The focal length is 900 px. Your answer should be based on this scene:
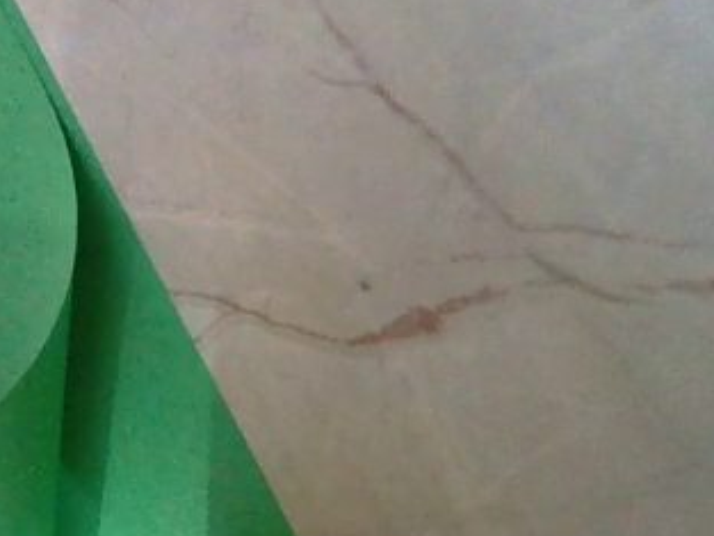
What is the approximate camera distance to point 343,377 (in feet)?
0.214

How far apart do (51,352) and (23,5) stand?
32mm

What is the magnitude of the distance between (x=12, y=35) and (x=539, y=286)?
0.156 feet

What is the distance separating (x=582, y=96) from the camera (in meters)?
0.047

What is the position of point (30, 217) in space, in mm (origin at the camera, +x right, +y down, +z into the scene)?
(-30, -5, 80)

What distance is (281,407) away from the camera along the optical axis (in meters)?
0.071

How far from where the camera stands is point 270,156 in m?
0.061

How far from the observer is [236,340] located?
0.071 m

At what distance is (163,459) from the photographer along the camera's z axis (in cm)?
8.3

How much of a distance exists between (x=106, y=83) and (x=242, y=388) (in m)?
0.027

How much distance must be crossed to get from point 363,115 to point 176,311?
0.027 meters

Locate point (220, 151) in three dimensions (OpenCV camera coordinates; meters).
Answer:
(-0.010, -0.008, 0.064)

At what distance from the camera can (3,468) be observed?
0.087 m

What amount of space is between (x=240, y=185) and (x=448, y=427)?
0.072 feet

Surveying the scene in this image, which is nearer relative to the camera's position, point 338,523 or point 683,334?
point 683,334

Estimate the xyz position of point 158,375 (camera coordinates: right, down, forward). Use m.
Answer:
(-0.018, 0.010, 0.078)

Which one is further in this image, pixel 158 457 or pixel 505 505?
pixel 158 457

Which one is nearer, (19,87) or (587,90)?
(587,90)

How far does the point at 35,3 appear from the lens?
69 millimetres

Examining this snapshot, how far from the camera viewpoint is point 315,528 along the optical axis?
2.92 inches
